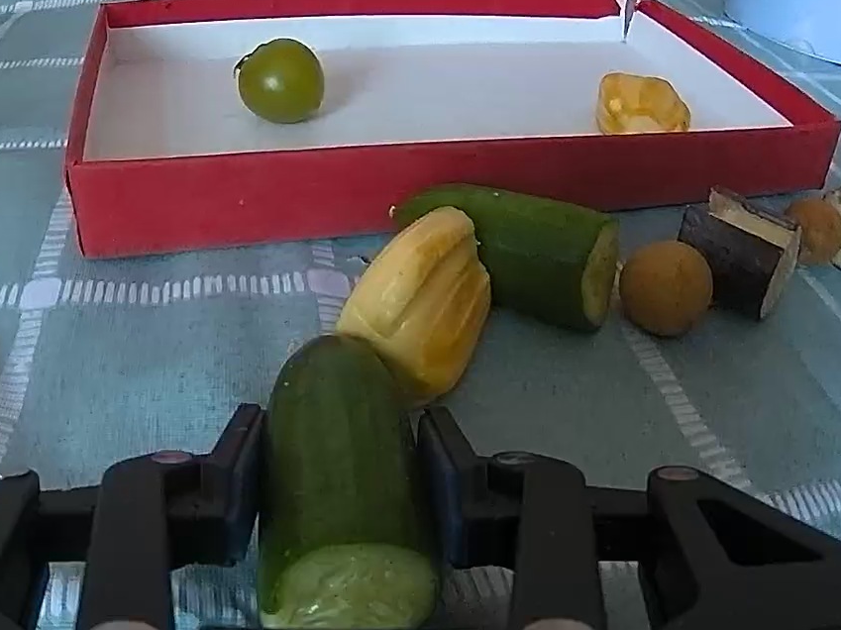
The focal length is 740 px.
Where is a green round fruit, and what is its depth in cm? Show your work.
Location: (282, 81)
Endpoints: (237, 90), (323, 73)
Span in pixels = √((323 - 237)² + (90 - 73)²) = 88 px
Physical span ≈ 3.6 cm
Depth = focal length · physical span / span in pixels = 740 · 3.6 / 88 = 30.3 cm
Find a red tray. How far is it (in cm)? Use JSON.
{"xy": [450, 161], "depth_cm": 23.1}
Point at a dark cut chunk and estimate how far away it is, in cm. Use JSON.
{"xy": [743, 252], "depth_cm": 20.7}
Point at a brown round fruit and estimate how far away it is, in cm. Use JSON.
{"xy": [666, 289], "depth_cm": 20.1}
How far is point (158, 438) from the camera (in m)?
0.17
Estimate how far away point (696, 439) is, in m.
0.18
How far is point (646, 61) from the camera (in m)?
0.40
